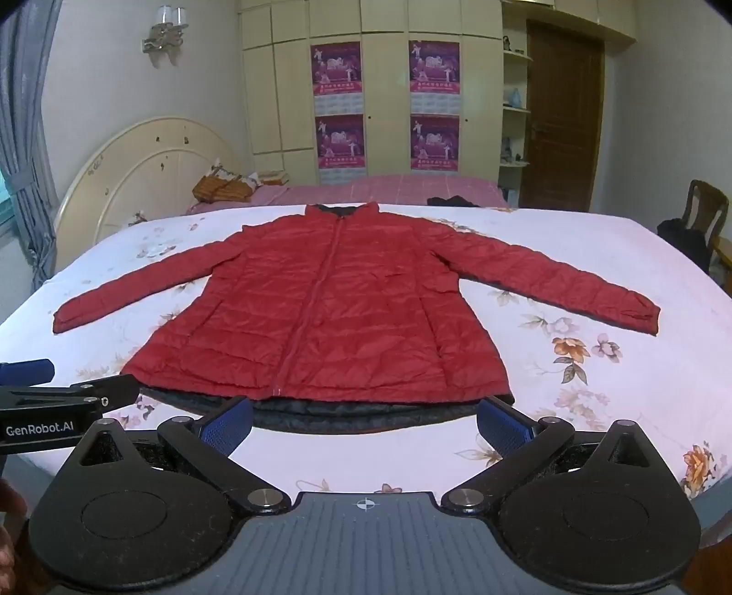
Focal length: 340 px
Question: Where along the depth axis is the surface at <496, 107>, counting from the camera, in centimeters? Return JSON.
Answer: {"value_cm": 215.3}

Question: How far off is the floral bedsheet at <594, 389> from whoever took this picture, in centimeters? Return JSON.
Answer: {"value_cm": 37.4}

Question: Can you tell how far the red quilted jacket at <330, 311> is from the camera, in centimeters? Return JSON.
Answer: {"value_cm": 51.3}

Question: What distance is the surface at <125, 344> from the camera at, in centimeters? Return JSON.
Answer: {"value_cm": 47.9}

